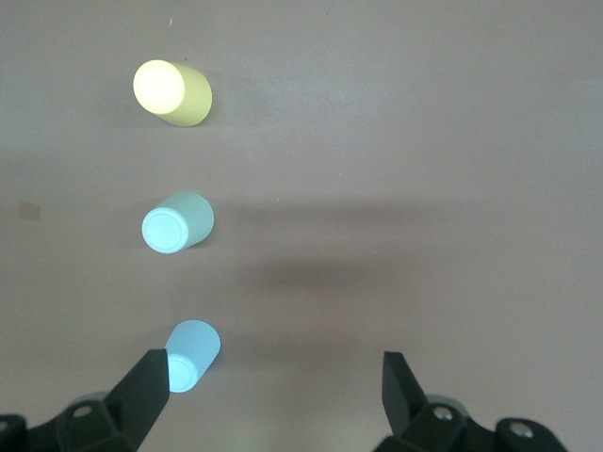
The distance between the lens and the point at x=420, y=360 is 0.551m.
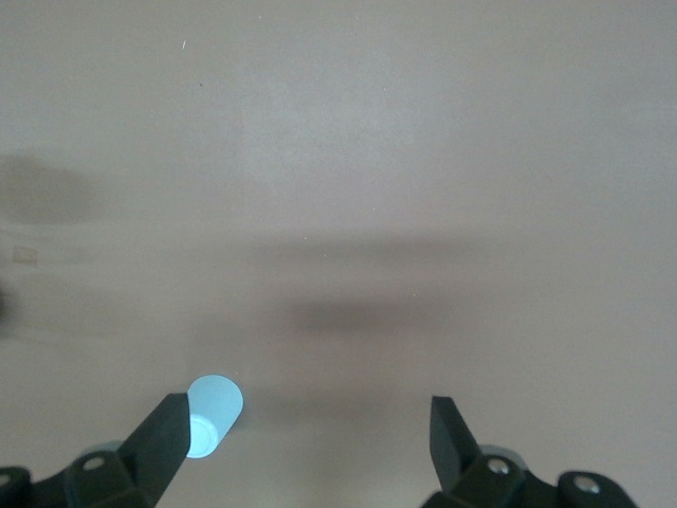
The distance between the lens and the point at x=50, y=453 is 0.562m.
